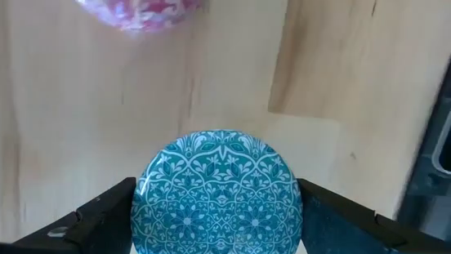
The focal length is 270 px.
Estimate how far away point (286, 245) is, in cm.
8.9
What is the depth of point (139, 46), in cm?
12.4
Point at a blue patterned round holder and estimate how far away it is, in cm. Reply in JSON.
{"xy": [217, 207], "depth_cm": 8.7}
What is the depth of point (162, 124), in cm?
13.5
